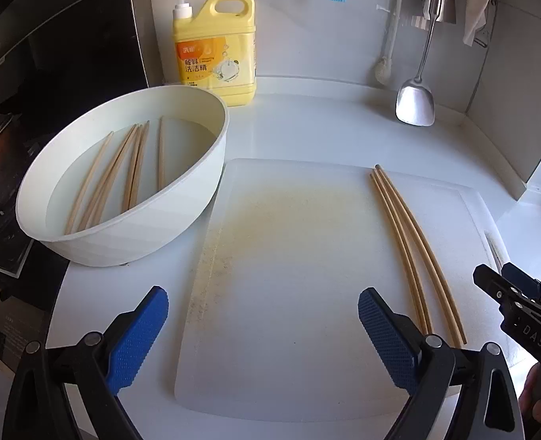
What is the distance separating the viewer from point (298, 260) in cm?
21.1

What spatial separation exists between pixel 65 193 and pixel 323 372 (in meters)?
0.363

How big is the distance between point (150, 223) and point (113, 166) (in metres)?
0.159

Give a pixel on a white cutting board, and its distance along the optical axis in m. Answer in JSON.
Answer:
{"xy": [287, 273], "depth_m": 0.202}

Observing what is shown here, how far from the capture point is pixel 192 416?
0.131m

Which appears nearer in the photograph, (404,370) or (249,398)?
(404,370)

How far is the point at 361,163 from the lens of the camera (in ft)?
1.032

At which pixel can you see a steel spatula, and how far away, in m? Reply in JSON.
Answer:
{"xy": [415, 103], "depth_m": 0.373}

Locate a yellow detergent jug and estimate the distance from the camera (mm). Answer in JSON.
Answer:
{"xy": [215, 47], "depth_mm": 314}

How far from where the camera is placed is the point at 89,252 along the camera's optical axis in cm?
16.3

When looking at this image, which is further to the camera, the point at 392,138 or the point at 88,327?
the point at 392,138

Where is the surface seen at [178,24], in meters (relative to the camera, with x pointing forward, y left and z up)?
(0.275, 0.144, 0.314)

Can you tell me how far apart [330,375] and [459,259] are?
19.3cm

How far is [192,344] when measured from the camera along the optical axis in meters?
0.163

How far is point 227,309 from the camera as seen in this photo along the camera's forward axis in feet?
0.597

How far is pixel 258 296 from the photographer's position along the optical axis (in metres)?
0.190

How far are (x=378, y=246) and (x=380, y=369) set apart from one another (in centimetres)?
11.7

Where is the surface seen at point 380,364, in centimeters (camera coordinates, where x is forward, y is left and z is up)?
(15.2, -8.7, -11.2)

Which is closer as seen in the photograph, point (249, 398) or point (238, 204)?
point (249, 398)

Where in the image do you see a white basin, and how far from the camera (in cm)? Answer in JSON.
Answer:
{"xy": [199, 202], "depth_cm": 22.4}

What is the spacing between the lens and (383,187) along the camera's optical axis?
263mm
